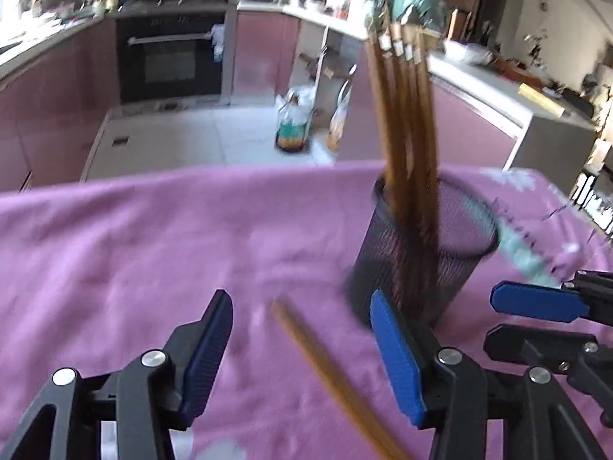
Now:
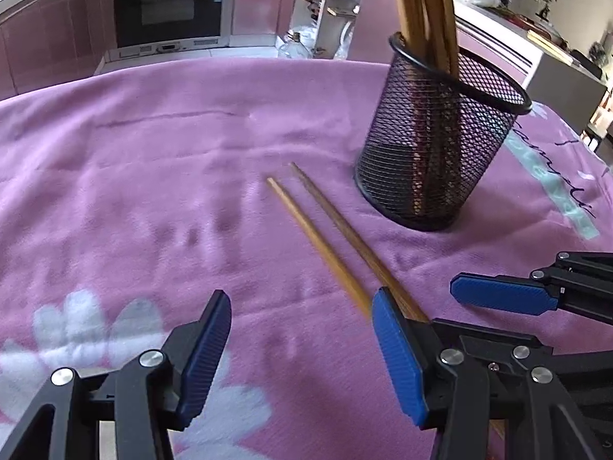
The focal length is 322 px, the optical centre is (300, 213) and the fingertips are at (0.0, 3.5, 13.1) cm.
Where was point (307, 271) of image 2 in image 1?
[305, 383]
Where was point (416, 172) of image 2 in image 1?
[398, 293]
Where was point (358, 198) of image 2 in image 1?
[349, 317]
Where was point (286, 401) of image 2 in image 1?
out of view
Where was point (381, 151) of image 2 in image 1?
[369, 270]
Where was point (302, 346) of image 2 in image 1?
[301, 442]
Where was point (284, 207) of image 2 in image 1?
[284, 332]
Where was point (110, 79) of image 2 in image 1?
[124, 190]
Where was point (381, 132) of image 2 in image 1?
[369, 253]
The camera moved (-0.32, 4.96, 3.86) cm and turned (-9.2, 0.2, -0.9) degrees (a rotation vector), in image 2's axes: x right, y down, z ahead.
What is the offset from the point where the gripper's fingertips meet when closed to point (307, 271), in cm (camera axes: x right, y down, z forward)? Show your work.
In image 1: (305, 383)
Lens distortion: too large to triangulate
Estimated depth ~ 15.9 cm
Right of the camera = (x - centre x) * depth / focal length = (307 - 300) * 15.9 / 322 = 0.3 cm
Down from the camera = (y - centre y) * depth / focal length = (271 - 213) * 15.9 / 322 = 2.9 cm
Offset = (right, down, depth) - fingertips = (0.3, 2.9, 15.9) - (0.0, 3.5, 13.1) = (0.3, -0.6, 2.8) cm
Between the fingers? no
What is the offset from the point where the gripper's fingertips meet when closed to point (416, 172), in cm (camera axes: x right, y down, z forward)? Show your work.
In image 1: (398, 293)
Lens distortion: too large to triangulate
Estimated depth ~ 16.8 cm
Right of the camera ~ 6.4 cm
Down from the camera ~ -2.2 cm
Offset = (right, down, depth) - fingertips = (6.4, -2.2, 16.8) - (0.0, 3.5, 13.1) = (6.4, -5.7, 3.7) cm
Between the fingers? no
